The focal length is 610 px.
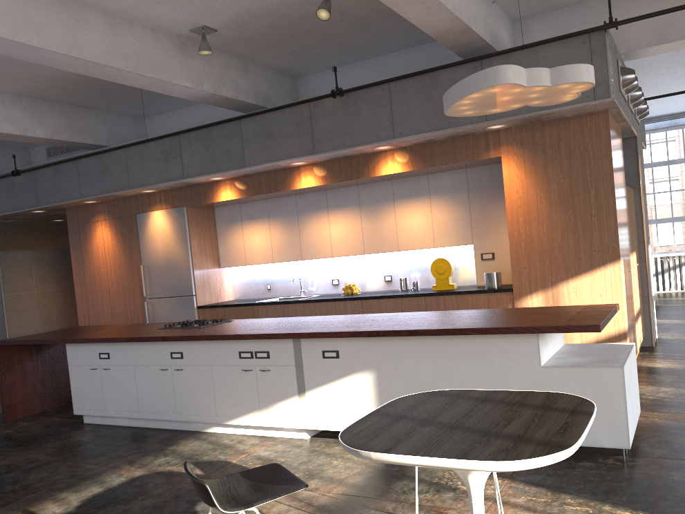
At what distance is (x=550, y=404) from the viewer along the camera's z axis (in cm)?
223

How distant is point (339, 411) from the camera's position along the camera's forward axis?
5.06 m

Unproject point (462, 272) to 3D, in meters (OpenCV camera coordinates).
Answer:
(1.48, 0.19, 7.47)

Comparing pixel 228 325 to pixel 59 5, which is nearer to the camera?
pixel 59 5

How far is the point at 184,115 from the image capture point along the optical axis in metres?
9.31

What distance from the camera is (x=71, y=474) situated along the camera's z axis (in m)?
5.04

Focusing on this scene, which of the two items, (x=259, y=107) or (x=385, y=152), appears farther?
(x=259, y=107)

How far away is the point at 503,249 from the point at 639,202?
2.20 m

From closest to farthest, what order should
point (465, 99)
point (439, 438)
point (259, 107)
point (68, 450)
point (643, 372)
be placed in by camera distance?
1. point (439, 438)
2. point (465, 99)
3. point (68, 450)
4. point (643, 372)
5. point (259, 107)

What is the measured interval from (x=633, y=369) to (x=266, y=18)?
15.3 ft

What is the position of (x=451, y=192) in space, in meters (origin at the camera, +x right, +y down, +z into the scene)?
(1.29, -0.77, 7.25)

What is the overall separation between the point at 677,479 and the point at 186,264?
21.9ft

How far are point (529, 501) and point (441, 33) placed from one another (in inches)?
157

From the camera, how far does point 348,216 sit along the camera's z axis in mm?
7974

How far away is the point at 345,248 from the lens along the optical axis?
8022 mm

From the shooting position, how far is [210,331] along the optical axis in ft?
19.4

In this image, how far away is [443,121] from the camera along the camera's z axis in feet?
20.2

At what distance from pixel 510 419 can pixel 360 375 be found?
114 inches

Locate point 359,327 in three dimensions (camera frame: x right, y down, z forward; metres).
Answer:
(0.14, 0.58, 5.04)

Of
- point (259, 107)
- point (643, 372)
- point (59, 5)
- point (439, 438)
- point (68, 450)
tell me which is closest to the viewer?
point (439, 438)

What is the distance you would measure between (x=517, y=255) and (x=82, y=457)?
4590 mm

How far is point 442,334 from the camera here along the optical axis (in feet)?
14.6

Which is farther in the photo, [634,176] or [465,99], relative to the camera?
[634,176]
